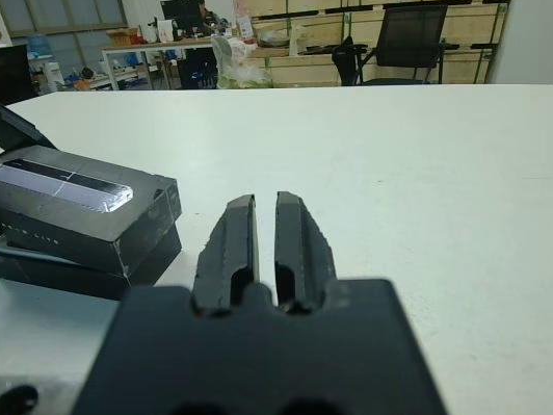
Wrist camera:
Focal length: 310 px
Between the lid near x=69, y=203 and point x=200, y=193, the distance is 12.2 centimeters.
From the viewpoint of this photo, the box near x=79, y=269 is 15.6 centimeters away.
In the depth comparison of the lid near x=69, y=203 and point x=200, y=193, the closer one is the lid near x=69, y=203.
